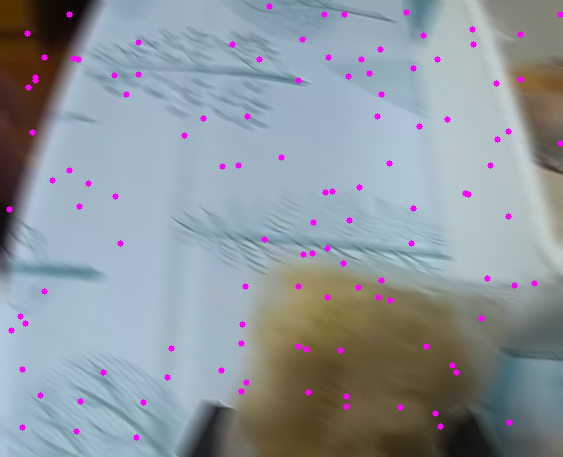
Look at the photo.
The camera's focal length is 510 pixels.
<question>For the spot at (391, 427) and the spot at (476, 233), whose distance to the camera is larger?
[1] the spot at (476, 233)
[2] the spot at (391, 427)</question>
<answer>[1] the spot at (476, 233)</answer>
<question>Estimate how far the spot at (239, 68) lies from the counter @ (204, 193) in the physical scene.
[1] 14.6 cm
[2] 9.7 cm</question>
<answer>[2] 9.7 cm</answer>
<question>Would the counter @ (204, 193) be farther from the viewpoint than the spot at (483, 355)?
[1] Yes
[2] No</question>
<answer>[1] Yes</answer>
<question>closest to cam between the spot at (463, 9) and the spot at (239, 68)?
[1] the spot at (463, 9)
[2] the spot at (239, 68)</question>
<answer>[1] the spot at (463, 9)</answer>
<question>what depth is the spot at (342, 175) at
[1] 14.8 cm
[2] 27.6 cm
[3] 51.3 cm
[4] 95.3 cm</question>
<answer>[2] 27.6 cm</answer>
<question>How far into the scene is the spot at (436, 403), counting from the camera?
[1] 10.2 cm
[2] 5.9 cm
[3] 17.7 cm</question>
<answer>[1] 10.2 cm</answer>
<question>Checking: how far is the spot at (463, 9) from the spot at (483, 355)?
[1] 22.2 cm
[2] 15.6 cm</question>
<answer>[1] 22.2 cm</answer>
